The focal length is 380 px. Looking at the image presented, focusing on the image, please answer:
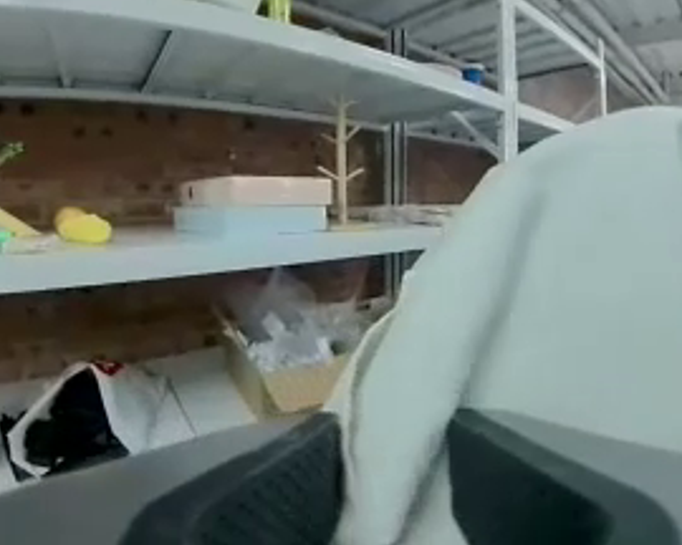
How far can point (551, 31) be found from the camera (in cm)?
121.7

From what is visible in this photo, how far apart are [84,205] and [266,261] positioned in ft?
2.430

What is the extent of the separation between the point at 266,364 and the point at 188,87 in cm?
78.7

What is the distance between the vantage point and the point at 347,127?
1.483 metres

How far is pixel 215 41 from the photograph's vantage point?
66.5cm

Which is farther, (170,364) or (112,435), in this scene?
(170,364)

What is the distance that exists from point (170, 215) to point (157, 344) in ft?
1.380

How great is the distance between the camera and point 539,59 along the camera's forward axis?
5.190 ft

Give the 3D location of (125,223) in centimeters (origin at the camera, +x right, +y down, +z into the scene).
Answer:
(-66.7, -14.0, 110.7)

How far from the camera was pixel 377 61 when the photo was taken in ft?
2.513

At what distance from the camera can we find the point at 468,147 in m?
1.930

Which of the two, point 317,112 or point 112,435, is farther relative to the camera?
point 317,112

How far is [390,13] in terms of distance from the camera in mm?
1294

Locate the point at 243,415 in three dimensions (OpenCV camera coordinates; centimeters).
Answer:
(-23.0, 33.6, 87.9)

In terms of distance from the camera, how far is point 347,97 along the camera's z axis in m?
1.068

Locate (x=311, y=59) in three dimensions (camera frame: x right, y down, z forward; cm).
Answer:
(-6.8, -43.6, 71.4)

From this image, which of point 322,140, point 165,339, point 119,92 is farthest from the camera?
point 322,140

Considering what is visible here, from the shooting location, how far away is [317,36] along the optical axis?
0.674m

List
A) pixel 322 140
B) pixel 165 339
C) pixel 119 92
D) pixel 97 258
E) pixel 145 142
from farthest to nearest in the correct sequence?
pixel 322 140 > pixel 165 339 > pixel 145 142 > pixel 119 92 > pixel 97 258

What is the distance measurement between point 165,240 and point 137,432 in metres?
0.376

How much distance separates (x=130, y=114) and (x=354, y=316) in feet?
2.963

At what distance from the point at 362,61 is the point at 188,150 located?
0.690m

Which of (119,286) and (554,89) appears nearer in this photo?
(119,286)
